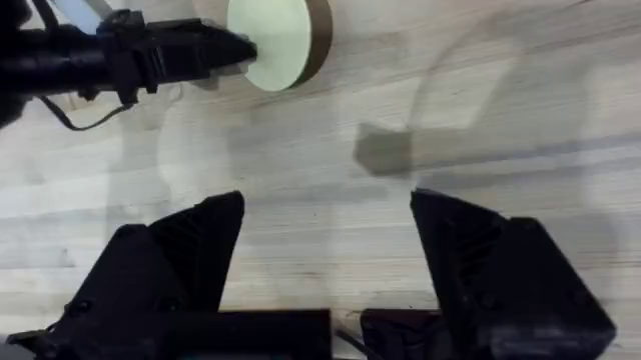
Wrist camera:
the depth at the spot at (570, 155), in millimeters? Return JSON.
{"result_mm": 316}
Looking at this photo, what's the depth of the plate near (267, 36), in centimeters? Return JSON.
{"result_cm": 37}
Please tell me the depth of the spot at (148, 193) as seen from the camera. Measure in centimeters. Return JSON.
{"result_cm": 49}
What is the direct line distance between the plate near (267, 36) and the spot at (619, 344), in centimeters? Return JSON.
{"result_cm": 45}
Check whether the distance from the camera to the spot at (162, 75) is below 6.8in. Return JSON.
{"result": false}
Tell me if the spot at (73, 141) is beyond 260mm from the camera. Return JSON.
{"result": true}
